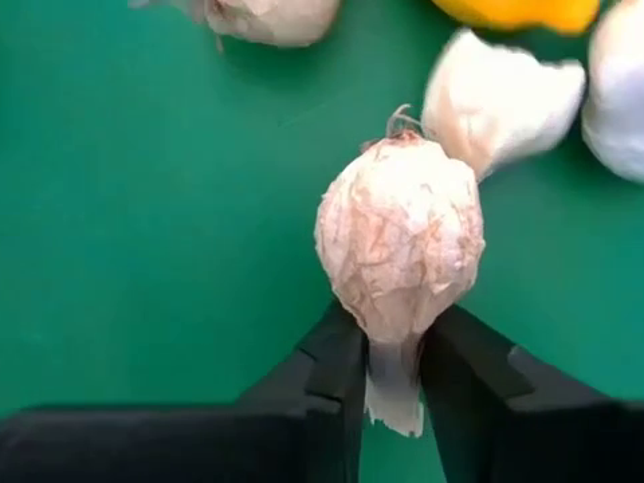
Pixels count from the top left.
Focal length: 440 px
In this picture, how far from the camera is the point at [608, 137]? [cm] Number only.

9

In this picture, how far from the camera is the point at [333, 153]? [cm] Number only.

12

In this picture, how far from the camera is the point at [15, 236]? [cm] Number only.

12

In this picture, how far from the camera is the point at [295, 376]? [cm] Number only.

6

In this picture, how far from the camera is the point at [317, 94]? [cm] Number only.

12

